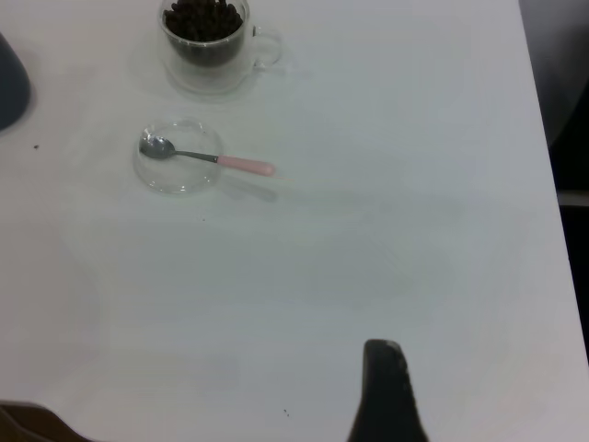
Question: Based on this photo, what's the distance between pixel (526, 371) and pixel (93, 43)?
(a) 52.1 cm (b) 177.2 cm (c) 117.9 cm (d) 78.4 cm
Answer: a

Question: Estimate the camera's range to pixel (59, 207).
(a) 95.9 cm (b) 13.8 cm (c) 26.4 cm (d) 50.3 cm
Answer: d

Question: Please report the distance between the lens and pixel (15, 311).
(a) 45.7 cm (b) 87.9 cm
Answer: a

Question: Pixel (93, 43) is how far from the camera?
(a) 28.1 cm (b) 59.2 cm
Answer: b

